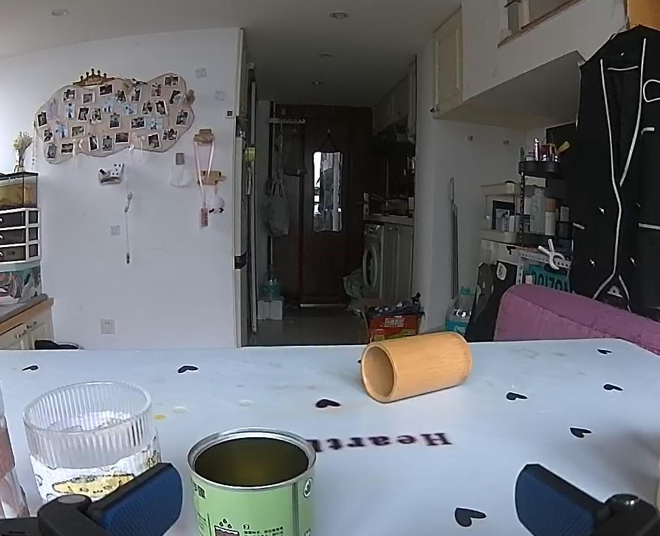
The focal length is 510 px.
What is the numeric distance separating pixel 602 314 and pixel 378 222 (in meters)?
3.07

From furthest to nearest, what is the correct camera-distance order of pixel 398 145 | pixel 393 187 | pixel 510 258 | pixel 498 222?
pixel 393 187
pixel 398 145
pixel 498 222
pixel 510 258

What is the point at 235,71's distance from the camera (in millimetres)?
2479

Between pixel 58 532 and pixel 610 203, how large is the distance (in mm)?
1221

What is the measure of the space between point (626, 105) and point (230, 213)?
1962mm

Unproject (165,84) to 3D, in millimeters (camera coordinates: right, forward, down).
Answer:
(-850, 2440, -980)

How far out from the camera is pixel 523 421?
1.628 feet

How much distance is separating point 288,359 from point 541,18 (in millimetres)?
1352

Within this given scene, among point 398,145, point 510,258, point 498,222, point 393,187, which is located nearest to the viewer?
point 510,258

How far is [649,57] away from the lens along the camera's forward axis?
0.89 meters

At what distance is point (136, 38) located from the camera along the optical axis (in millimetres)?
2387

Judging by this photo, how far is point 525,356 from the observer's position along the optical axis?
2.420ft

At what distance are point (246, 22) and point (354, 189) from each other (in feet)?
7.92

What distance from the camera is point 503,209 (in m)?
2.04

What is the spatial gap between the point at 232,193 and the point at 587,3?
6.165ft

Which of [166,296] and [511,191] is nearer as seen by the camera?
[511,191]

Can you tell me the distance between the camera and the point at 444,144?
2.55m

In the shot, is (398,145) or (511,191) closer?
(511,191)

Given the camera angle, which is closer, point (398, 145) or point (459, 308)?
point (459, 308)

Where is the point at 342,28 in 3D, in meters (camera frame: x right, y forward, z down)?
(0.055, 2.466, -1.277)

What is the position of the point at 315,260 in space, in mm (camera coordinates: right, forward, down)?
(-132, 4626, -65)

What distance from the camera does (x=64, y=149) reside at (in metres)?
2.40

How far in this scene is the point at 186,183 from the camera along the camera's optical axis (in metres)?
2.51
